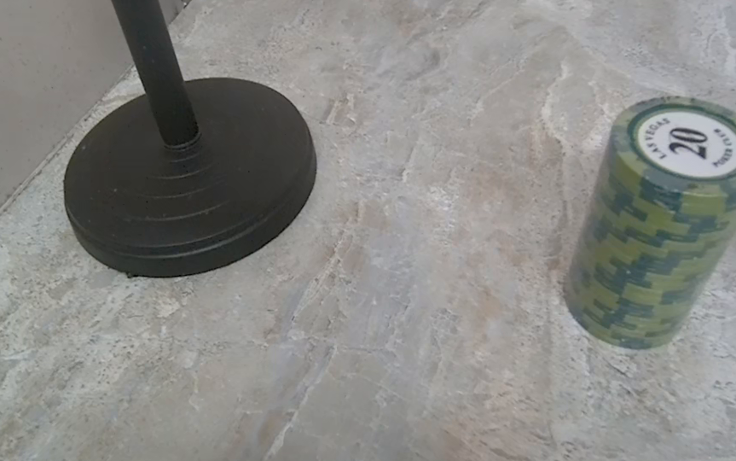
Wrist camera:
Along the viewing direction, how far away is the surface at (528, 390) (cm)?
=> I'd estimate 18.6cm.
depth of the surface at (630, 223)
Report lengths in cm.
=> The surface at (630, 223) sits about 16.3cm away.
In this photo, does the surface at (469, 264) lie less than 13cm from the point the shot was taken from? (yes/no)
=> no
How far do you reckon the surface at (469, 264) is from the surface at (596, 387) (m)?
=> Around 0.061m.
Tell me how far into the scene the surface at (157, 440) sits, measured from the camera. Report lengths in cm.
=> The camera is 18.1cm from the surface at (157, 440).
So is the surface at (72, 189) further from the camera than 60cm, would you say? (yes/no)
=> no
